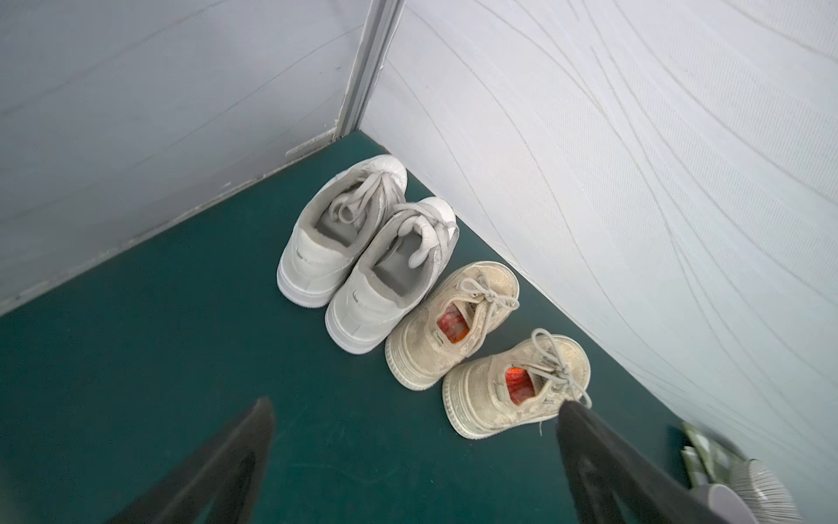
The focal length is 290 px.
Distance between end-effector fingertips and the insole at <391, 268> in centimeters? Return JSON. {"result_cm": 22.9}
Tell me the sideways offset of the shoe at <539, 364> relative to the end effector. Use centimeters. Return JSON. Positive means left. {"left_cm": -14.4}
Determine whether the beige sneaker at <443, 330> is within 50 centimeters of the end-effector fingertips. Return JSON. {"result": true}
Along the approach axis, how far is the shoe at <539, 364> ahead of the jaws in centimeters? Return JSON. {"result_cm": 18.9}
